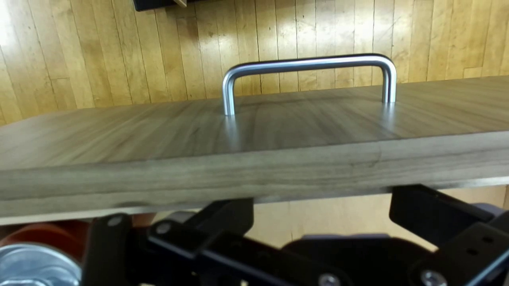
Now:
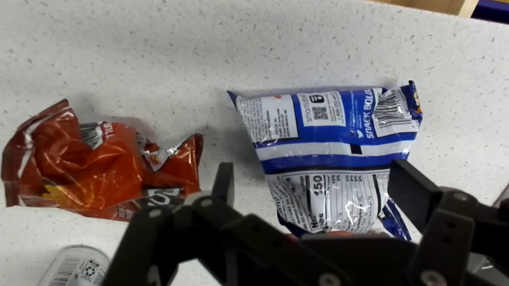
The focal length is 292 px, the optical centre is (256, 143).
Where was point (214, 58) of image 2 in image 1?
out of view
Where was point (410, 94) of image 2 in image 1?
out of view
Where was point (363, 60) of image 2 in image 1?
out of view
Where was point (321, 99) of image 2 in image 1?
out of view
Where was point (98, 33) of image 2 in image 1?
out of view
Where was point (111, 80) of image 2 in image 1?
out of view
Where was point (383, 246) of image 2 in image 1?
on the gripper
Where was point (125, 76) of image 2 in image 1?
out of view
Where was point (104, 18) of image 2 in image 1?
out of view
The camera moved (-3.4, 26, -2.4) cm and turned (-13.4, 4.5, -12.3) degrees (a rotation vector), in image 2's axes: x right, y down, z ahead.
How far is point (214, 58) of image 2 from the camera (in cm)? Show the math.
Match in image 1: out of view, so can't triangulate
Depth ≈ 21.4 cm
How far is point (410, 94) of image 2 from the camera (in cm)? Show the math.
Match in image 1: out of view, so can't triangulate
Depth ≈ 21.7 cm
